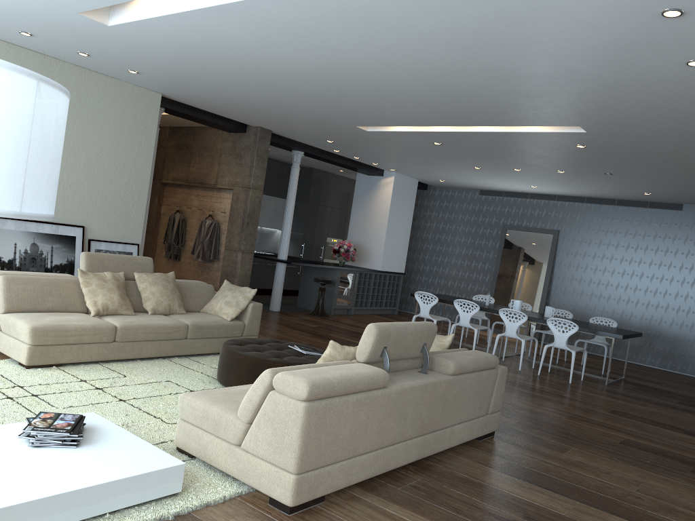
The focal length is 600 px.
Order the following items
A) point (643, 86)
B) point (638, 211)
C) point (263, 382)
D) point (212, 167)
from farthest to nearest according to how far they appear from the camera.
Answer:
point (638, 211) → point (212, 167) → point (643, 86) → point (263, 382)

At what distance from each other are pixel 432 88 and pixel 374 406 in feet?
11.2

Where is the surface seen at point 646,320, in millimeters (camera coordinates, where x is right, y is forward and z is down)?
(5473, 11019, 1100)

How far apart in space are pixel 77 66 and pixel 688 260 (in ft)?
33.3

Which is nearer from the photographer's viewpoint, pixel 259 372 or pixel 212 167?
pixel 259 372

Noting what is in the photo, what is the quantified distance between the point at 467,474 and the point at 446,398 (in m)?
0.51

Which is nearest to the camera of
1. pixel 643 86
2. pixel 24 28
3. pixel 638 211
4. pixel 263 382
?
pixel 263 382

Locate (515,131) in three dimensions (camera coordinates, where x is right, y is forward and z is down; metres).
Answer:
(1.97, 7.08, -1.51)

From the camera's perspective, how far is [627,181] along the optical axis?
9.33m

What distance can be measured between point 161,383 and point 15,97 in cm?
393

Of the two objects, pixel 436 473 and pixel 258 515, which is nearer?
pixel 258 515

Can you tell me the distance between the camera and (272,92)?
273 inches

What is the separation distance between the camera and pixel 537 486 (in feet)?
13.2

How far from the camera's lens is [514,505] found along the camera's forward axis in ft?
11.9

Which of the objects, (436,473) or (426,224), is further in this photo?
(426,224)

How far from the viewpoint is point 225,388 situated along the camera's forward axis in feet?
12.6

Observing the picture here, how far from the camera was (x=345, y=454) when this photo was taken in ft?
11.0

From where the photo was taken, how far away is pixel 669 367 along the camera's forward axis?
35.2ft

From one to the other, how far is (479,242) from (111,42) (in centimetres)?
912

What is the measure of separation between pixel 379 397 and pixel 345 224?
11602 mm

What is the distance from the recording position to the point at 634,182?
9.30 m

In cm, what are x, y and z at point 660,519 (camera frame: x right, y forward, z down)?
(195, 375, 162)

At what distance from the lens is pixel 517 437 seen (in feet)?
16.7
